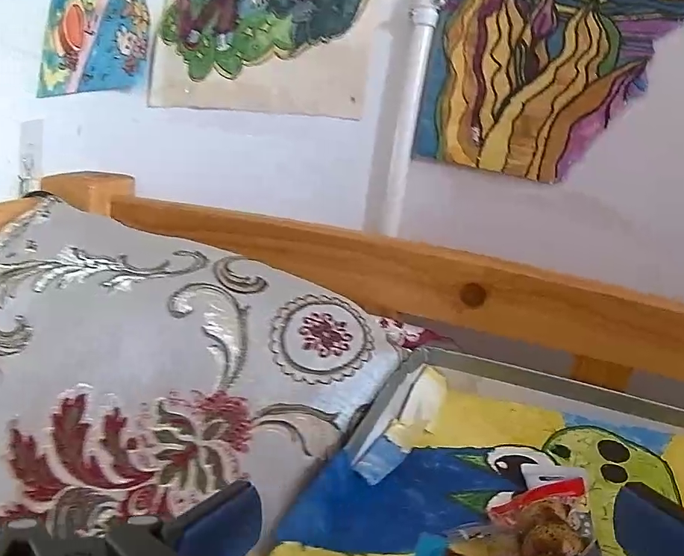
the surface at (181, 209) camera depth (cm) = 51
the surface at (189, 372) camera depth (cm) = 31
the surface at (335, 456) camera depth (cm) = 30
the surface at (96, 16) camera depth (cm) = 60
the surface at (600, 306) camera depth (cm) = 37
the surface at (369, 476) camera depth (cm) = 31
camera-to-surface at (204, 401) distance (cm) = 31
